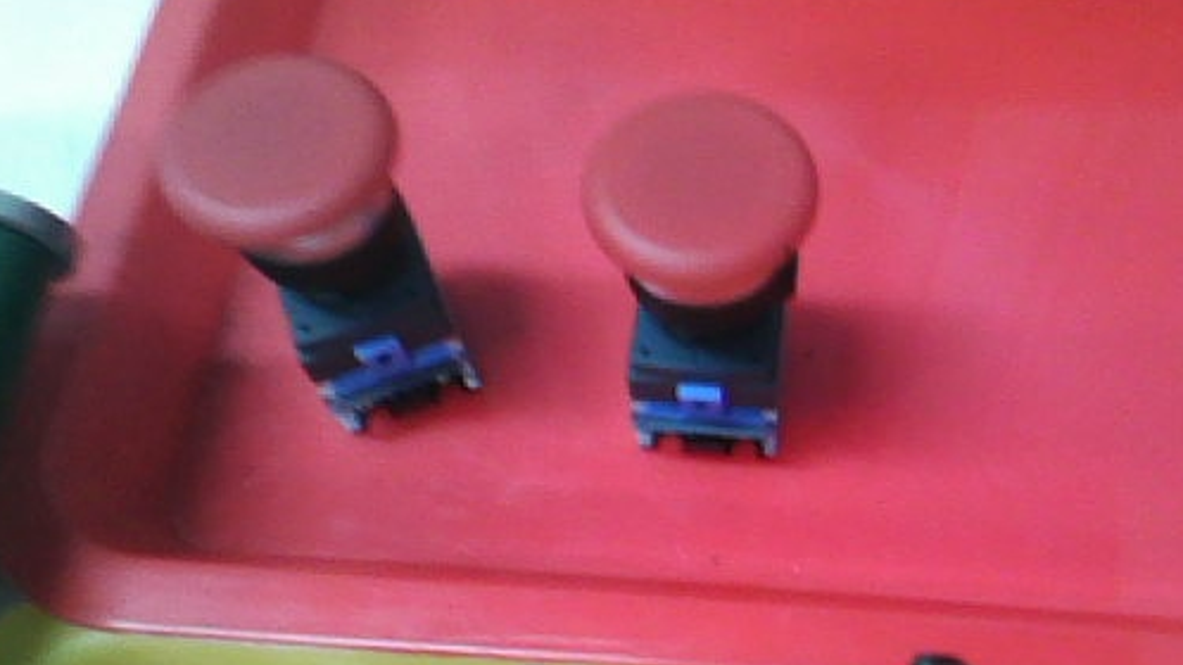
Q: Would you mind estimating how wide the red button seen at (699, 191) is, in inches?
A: 1.4in
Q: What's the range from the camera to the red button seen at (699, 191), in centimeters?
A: 18.8cm
